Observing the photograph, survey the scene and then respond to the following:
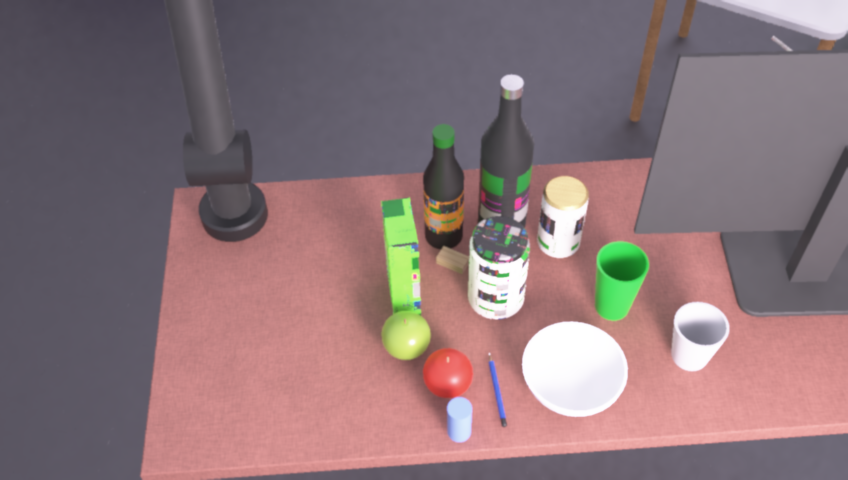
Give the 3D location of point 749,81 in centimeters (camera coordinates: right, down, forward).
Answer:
(38.4, -18.7, 111.8)

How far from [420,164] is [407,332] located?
118.9 centimetres

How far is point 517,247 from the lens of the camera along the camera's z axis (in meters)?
1.282

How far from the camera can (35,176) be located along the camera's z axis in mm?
2450

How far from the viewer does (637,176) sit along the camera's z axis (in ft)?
5.088

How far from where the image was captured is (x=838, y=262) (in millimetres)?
1427

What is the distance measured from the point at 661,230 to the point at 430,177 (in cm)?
33.7

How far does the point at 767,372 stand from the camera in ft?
4.355

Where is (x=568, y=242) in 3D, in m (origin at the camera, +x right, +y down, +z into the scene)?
(0.217, 0.004, 1.420)

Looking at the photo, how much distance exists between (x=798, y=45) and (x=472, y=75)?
93.7cm

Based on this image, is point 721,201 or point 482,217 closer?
point 721,201

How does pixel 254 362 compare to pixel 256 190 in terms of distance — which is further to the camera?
pixel 256 190

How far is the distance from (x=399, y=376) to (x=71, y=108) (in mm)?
1665

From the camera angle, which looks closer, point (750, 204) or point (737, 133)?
point (737, 133)

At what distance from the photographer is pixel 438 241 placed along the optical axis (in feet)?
4.766

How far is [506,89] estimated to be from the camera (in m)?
1.251

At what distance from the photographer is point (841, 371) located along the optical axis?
132.6cm
